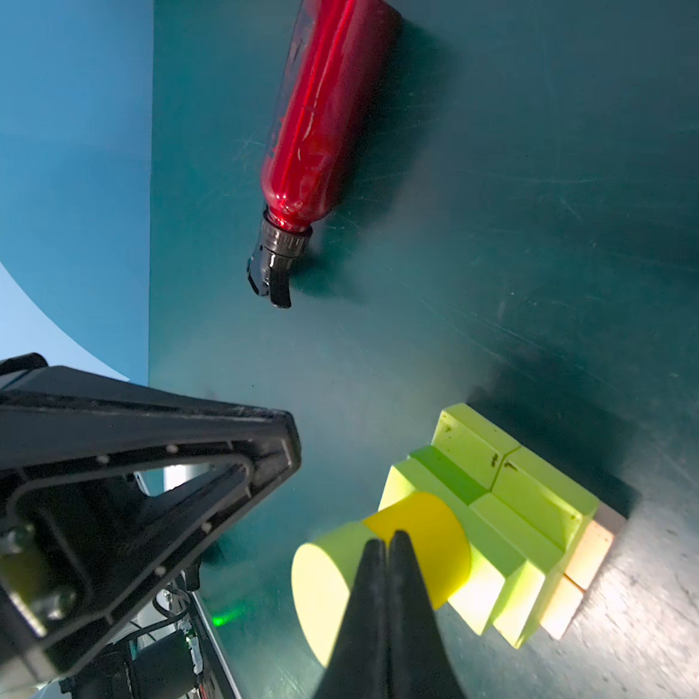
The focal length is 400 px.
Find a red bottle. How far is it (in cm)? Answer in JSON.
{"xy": [343, 31], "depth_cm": 18.3}
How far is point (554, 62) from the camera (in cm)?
15.1
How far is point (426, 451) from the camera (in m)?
0.16
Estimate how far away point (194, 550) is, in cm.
11.0
